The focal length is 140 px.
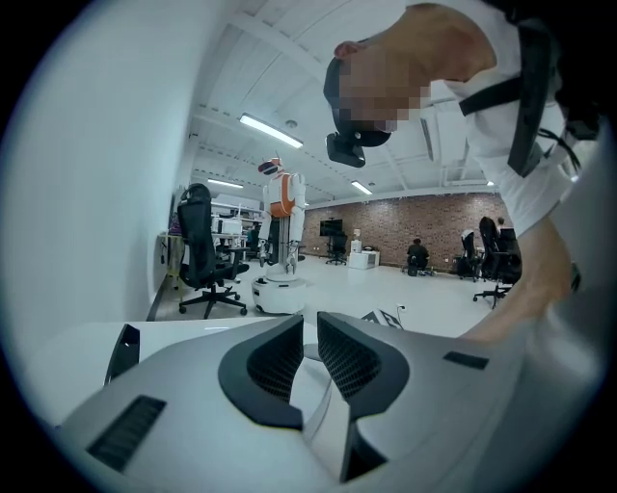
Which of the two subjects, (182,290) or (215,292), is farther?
(182,290)

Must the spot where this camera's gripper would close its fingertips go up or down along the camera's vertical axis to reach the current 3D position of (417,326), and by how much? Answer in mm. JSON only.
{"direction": "down", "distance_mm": 733}

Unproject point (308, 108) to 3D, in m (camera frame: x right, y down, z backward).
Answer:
(-0.012, -2.209, -1.884)

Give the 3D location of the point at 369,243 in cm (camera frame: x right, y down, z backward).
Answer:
(215.2, 2.8, -499.6)

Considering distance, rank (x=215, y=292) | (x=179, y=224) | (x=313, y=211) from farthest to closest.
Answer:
1. (x=313, y=211)
2. (x=215, y=292)
3. (x=179, y=224)

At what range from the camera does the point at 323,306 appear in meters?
1.55

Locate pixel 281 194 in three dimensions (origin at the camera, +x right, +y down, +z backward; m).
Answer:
(-0.268, -0.453, -1.308)

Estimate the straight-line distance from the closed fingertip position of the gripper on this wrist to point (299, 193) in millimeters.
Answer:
1257

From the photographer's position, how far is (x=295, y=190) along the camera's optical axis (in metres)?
1.26

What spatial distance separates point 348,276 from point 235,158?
13.990 feet

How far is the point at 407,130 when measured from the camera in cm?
200.9

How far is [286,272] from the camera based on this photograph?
129.1 centimetres

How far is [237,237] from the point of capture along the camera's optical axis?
2241 millimetres

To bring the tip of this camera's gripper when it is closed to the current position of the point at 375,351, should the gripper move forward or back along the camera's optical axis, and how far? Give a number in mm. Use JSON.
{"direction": "back", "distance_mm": 52}

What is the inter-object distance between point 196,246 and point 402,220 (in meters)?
5.26

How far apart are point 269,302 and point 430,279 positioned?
3503 millimetres

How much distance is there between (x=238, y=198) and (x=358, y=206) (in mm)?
4731

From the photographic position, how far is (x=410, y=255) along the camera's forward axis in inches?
128.54

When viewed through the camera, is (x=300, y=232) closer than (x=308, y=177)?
Yes

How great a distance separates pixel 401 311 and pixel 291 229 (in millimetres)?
1494

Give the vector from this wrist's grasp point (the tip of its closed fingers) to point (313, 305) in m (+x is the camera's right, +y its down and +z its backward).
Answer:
(0.038, 0.666, -1.456)

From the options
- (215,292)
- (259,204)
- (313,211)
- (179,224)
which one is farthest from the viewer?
(313,211)

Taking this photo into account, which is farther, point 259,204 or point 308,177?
point 259,204

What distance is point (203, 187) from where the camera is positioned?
944 millimetres

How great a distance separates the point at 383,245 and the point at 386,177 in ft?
7.34

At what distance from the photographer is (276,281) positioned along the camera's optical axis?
1316mm

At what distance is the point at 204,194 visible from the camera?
0.94 m
